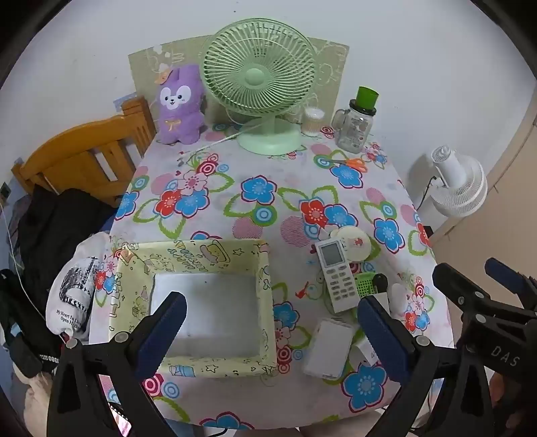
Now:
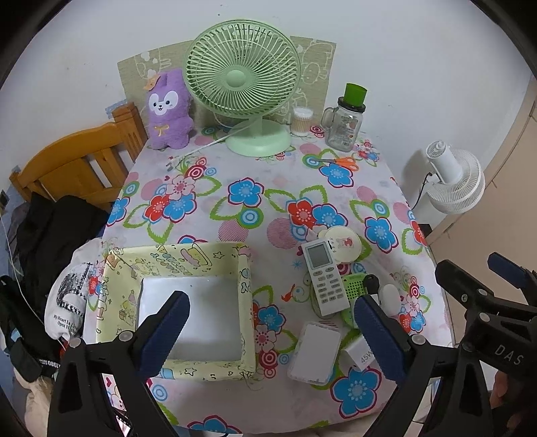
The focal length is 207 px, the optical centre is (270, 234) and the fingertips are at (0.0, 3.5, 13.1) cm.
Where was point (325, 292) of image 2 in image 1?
[337, 290]
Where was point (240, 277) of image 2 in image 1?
[262, 274]
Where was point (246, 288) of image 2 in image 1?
[269, 284]
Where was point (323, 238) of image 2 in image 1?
[335, 237]
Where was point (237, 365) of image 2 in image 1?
[256, 361]
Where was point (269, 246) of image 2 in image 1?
[283, 243]
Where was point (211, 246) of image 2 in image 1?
[231, 242]
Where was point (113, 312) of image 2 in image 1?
[126, 309]
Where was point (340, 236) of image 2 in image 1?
[351, 236]
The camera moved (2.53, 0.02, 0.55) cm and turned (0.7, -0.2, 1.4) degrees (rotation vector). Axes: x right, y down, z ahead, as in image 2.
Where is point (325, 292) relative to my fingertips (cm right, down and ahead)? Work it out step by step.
Match in image 1: (337, 290)
Lens distortion: too large to triangulate
Depth ≈ 28.6 cm
Right of the camera ≈ 8.0 cm
Down from the camera ≈ 8.4 cm
Offset = (right, down, depth) − fingertips = (8.0, 8.4, 28.6) − (0.0, 3.5, 13.1) = (8.0, 4.9, 15.5) cm
Would the fingertips close on that exact spot? no
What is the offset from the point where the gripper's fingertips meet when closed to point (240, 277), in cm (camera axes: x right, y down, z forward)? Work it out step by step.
Match in image 1: (262, 274)
Lens distortion: small
Without the rotation = (262, 274) rotated by (-0.7, 0.2, -1.4) degrees = (264, 277)
Shift in x = 264 − 240 = 24 px
Pixels from centre = 264 − 270 = -6 px
Depth = (focal length × move right − pixels from centre × move ahead) / shift = (207 × 2.53 − (-6) × 0.55) / 24 = (523.71 − (-3.3)) / 24 = 527.01 / 24 = 22.0 cm
Right of the camera ≈ -3.3 cm
Down from the camera ≈ 4.7 cm
Offset = (right, down, depth) − fingertips = (-3.3, 4.7, 22.0) − (0.0, 3.5, 13.1) = (-3.3, 1.2, 8.9) cm
Would the fingertips close on that exact spot? no
